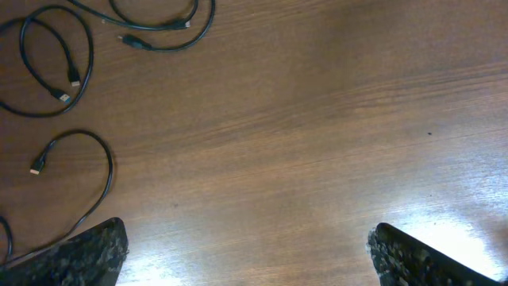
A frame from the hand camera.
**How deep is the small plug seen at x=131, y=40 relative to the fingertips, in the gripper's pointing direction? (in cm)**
38.6 cm

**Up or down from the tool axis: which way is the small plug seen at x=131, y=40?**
up

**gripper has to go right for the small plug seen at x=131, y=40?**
no

